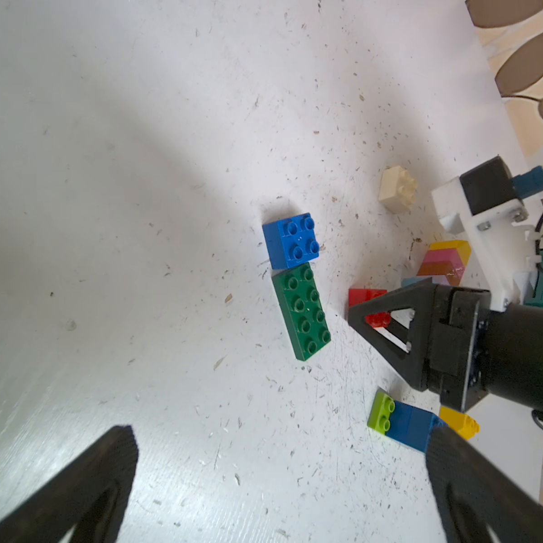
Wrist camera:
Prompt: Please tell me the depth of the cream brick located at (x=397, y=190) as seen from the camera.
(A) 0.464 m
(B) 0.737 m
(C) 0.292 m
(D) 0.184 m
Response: (C)

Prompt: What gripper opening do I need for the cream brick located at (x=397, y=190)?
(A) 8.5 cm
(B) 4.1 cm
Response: (B)

